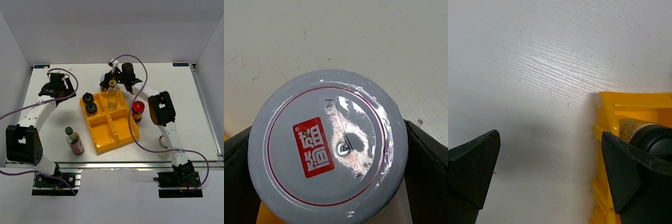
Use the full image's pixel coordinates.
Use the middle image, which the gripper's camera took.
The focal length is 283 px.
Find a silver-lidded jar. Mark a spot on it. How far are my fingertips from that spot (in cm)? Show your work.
Where the fingertips would meet: at (336, 126), depth ≈ 14.9 cm
Silver-lidded jar: at (326, 148), depth ≈ 10.4 cm
Forward = object depth − fingertip depth = 10.4 − 14.9 = -4.5 cm
Right of the fingertips ≈ -0.2 cm
Down from the fingertips ≈ 0.3 cm
Straight-line distance = √(forward² + right² + down²) = √((-4.5)² + (-0.2)² + 0.3²) = 4.5 cm
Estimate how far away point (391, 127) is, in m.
0.107
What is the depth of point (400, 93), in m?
0.209
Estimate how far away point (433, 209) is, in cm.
9.1
